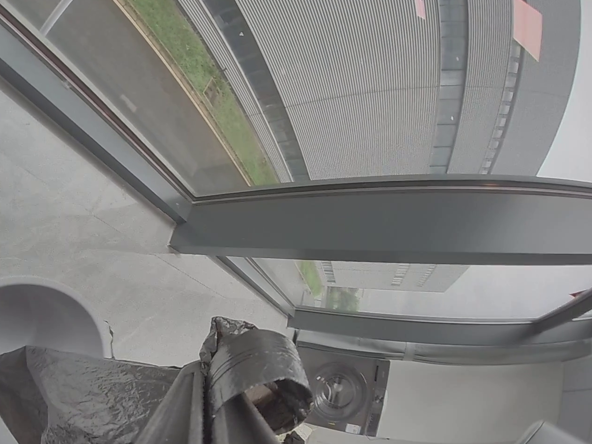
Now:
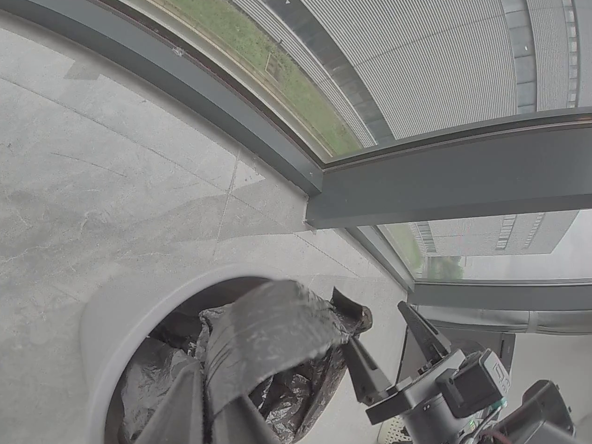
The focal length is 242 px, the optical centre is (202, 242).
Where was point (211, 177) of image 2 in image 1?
[76, 198]
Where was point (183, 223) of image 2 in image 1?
[42, 235]
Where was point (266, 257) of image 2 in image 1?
[122, 273]
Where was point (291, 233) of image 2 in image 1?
[152, 254]
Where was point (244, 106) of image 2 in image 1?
[119, 139]
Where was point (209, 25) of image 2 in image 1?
[97, 65]
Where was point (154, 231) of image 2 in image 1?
[15, 239]
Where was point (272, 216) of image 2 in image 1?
[133, 238]
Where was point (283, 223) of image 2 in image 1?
[144, 245]
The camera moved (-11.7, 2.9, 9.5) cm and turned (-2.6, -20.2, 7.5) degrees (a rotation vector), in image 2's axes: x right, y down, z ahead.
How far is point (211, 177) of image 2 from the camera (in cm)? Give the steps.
Same point in image 1: (76, 198)
Lens distortion: too large to triangulate
Depth ≈ 44.4 cm
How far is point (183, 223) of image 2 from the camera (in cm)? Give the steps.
Same point in image 1: (42, 235)
Lens distortion: too large to triangulate
Depth ≈ 41.0 cm
